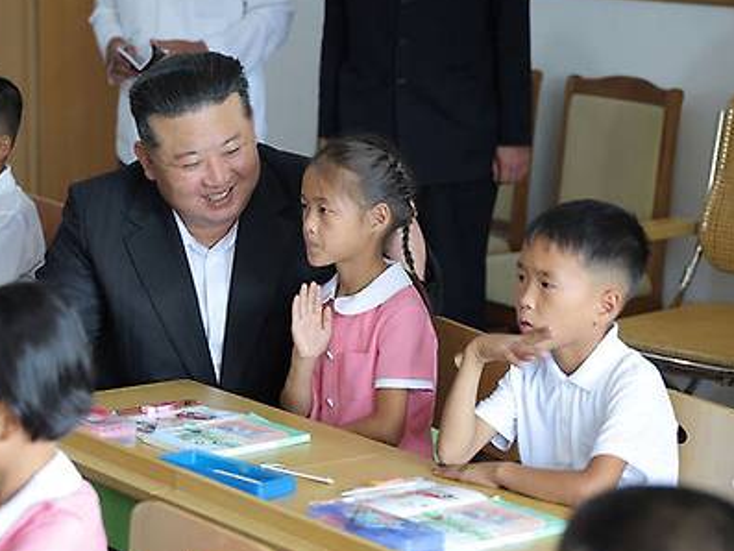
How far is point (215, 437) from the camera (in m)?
2.891
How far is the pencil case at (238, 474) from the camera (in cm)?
264.8
